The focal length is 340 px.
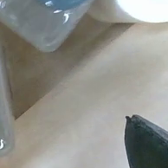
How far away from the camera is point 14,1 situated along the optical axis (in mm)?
178

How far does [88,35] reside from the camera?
349 mm

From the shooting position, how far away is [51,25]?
18.4 cm

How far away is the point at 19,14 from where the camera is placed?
0.181 m

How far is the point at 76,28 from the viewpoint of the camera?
1.138 feet

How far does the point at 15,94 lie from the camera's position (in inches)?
13.57

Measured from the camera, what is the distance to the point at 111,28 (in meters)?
0.350

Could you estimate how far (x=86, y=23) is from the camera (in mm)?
347
